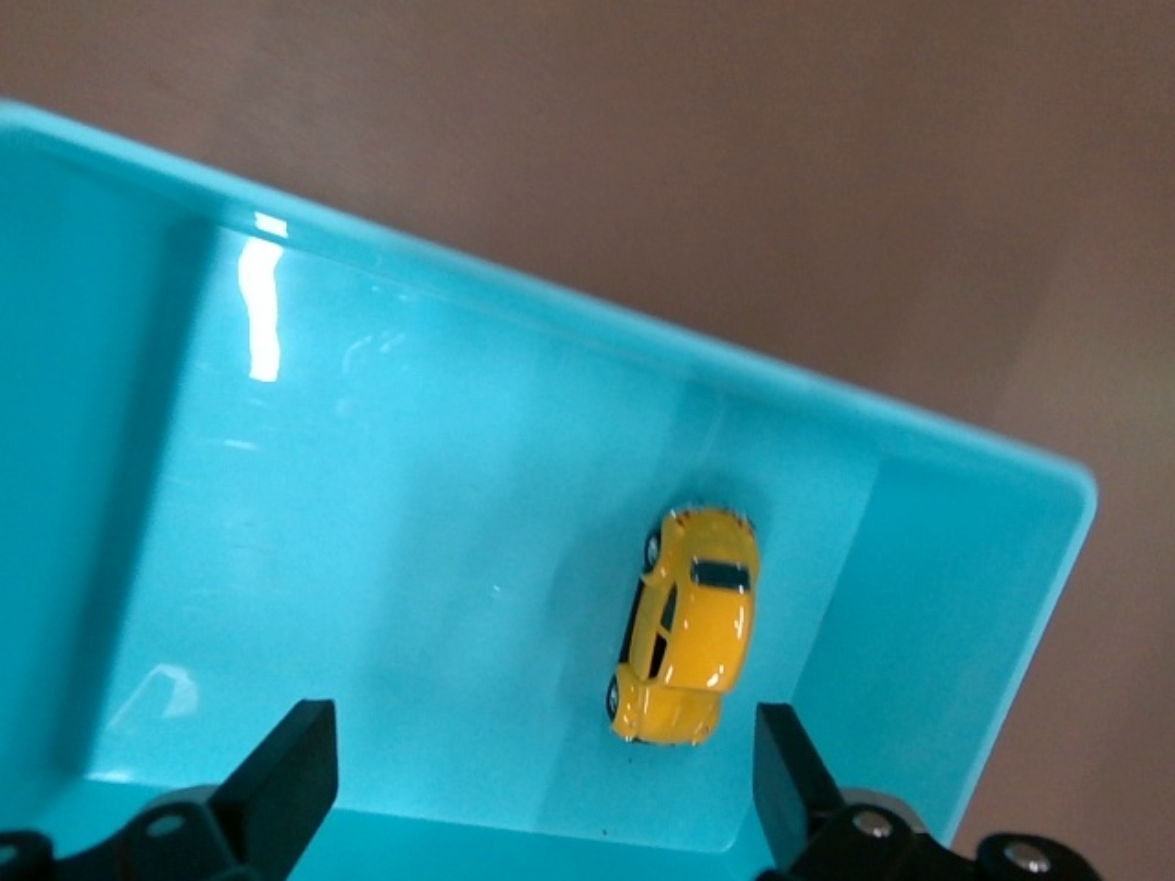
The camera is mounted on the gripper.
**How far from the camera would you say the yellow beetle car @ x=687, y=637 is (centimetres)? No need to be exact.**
Maybe 27 cm.

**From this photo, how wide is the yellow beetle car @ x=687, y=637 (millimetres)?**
Approximately 49 mm.

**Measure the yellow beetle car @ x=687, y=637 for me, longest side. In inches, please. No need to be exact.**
I'd guess 4 in.

